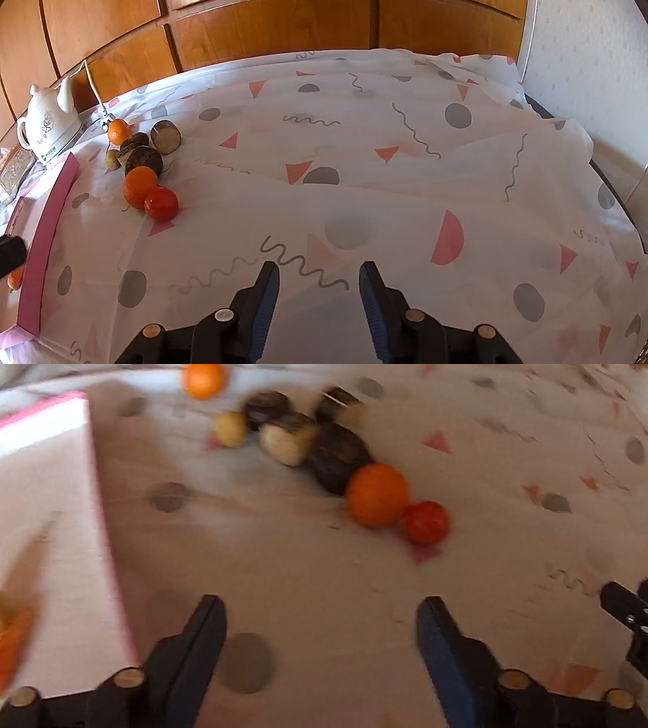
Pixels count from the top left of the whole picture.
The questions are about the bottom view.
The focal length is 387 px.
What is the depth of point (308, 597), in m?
0.20
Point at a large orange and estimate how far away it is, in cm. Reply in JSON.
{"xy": [378, 495], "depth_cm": 23.1}
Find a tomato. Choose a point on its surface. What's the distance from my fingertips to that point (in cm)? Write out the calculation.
Where the fingertips would meet: pixel (319, 600), depth ≈ 13.1 cm
Tomato: pixel (428, 521), depth ≈ 22.7 cm
Forward = object depth - fingertip depth = 22.7 - 13.1 = 9.6 cm
Right of the fingertips ≈ 6.6 cm
Down from the fingertips ≈ -2.2 cm
Total distance = √(forward² + right² + down²) = √(9.6² + 6.6² + (-2.2)²) = 11.9 cm
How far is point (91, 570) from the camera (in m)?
0.19
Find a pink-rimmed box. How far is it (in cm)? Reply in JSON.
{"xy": [97, 504], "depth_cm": 20.6}
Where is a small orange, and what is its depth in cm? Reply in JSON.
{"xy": [203, 376], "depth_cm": 29.3}
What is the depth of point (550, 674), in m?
0.18
